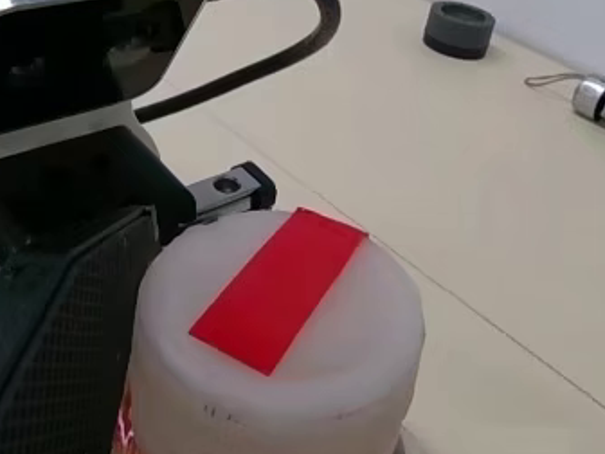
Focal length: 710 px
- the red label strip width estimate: 1.2 cm
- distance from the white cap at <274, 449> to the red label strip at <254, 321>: 1.7 cm
